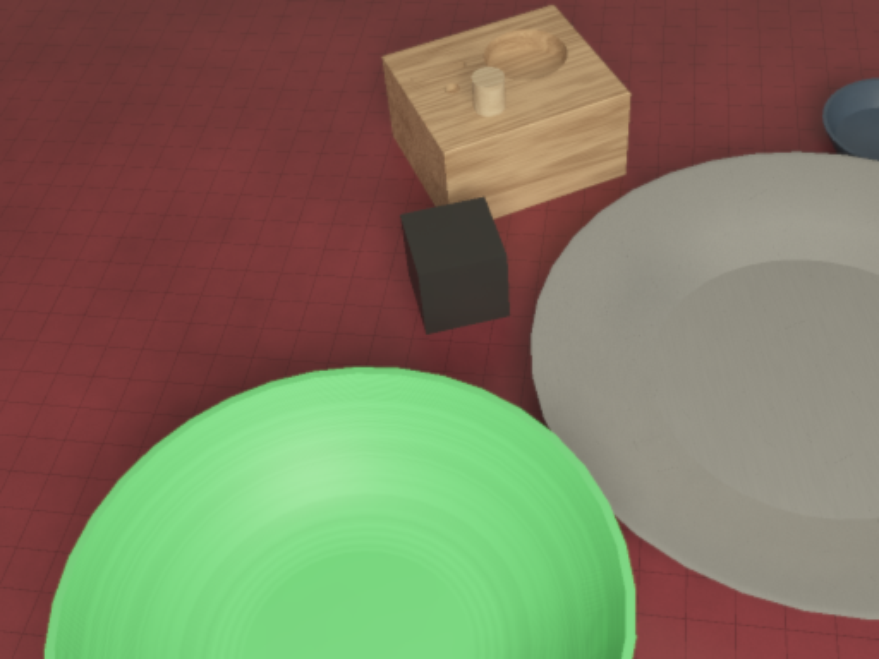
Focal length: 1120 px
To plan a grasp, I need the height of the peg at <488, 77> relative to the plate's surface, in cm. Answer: Roughly 1.6 cm.
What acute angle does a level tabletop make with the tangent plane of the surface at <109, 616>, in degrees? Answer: Roughly 54 deg.
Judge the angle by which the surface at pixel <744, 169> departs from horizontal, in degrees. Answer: Roughly 24 deg.
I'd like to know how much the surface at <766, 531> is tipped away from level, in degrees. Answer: Roughly 20 deg.
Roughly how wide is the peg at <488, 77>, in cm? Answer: Roughly 1.5 cm.
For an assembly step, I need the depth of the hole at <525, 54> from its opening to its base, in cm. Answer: Roughly 1.1 cm.
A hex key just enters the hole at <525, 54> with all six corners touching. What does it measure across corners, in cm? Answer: Roughly 4.0 cm.
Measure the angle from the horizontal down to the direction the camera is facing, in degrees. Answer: Roughly 49 deg.
